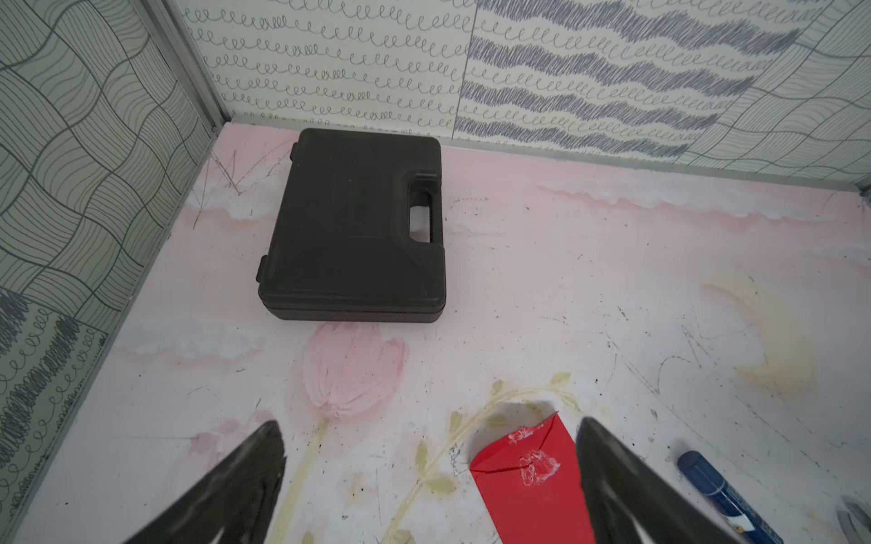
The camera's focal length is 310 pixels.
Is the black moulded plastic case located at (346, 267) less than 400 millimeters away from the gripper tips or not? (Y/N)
Y
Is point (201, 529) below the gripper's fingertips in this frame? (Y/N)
Y
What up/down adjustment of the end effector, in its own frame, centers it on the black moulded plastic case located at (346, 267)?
down: 54 millimeters
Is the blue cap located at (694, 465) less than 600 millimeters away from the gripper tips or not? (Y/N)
Y
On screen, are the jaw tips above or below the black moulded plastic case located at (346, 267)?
below
